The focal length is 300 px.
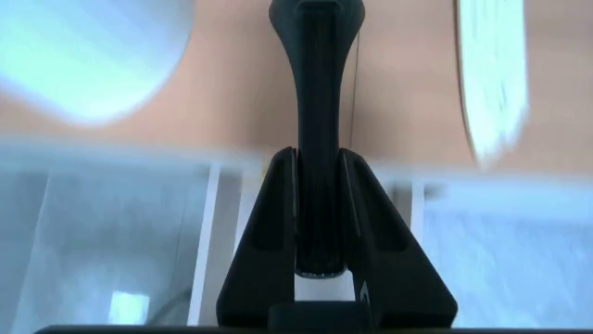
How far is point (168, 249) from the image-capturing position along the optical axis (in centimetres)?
103.3

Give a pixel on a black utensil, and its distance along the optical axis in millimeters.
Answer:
(318, 64), 136 millimeters

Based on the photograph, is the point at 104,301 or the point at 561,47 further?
the point at 104,301

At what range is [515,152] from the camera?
8.62 inches

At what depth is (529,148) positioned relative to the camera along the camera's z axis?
0.715 ft

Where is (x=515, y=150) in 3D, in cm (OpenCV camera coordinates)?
(16.4, -1.1, 21.9)

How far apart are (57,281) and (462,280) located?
1.34 m

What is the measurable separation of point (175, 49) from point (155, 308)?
3.345 ft

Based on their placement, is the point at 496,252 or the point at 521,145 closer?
the point at 521,145

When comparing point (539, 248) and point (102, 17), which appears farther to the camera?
point (539, 248)

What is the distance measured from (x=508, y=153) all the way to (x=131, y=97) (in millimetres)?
303

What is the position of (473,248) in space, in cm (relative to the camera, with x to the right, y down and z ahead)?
(51.1, 23.6, 84.6)

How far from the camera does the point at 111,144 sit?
10.24 inches

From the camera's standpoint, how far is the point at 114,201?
1.08m

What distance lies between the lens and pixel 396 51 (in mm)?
251

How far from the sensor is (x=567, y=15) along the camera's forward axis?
0.24m

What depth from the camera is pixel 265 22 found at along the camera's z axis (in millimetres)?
277

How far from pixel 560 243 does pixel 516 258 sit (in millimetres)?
128
